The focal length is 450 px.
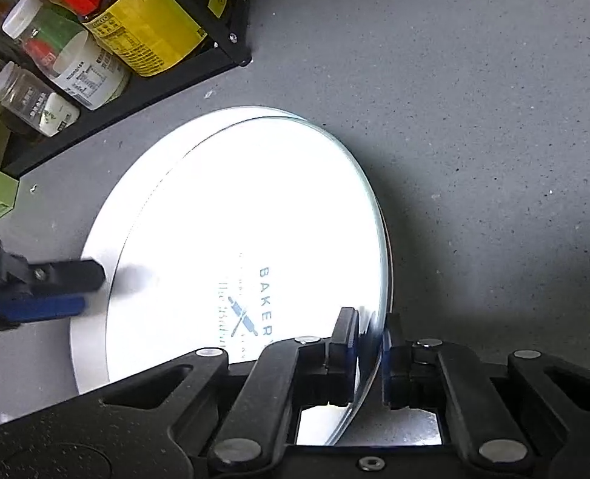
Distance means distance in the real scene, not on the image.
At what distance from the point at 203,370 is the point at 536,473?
0.207 ft

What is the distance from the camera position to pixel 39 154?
0.424 metres

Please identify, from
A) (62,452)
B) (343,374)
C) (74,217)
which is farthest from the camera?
(74,217)

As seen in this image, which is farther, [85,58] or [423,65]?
[85,58]

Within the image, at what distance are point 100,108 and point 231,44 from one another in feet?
0.490

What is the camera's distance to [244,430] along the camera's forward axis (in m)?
0.065

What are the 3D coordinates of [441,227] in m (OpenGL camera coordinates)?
(0.069, 0.006, -0.206)

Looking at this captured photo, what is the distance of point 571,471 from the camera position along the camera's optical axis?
4.5cm

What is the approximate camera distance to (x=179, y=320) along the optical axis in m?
0.218

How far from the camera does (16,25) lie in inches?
11.19

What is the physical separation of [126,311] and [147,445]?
184 mm

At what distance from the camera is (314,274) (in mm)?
180

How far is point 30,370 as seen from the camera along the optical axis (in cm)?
34.6

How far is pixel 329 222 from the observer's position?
17.6 cm

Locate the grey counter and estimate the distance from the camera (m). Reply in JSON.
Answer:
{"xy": [512, 84], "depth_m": 0.208}

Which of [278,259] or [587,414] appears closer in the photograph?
[587,414]

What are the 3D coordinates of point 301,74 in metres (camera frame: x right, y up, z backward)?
(0.002, 0.109, -0.284)

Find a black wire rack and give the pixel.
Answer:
(214, 12)

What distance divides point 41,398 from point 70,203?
0.578 ft
